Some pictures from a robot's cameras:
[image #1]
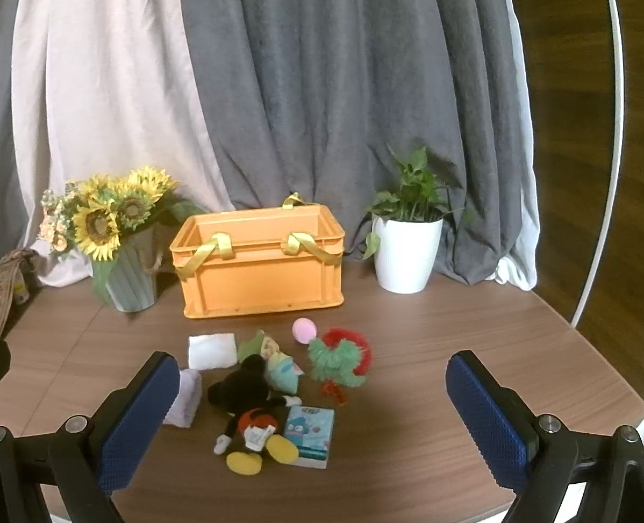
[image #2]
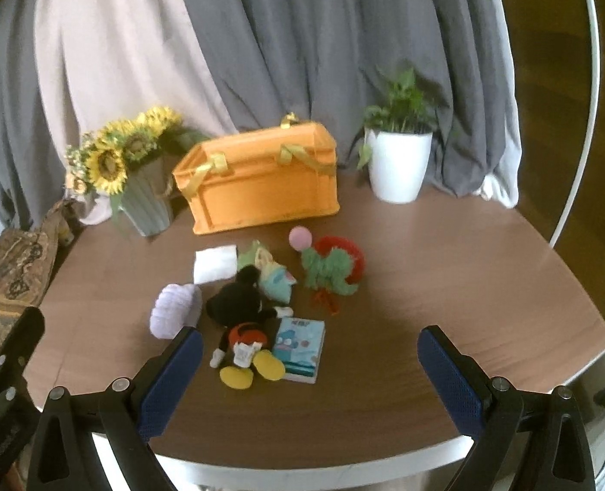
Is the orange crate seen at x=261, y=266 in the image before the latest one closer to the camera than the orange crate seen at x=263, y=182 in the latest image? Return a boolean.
false

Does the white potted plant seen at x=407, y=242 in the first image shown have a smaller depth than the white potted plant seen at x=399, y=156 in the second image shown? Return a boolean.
false

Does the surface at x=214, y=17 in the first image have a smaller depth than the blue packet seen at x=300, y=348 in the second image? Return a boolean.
false

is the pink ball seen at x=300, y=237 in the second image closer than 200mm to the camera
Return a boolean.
false

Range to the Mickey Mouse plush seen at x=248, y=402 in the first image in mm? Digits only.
356

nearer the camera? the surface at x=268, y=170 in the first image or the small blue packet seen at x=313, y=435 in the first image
small blue packet seen at x=313, y=435 in the first image

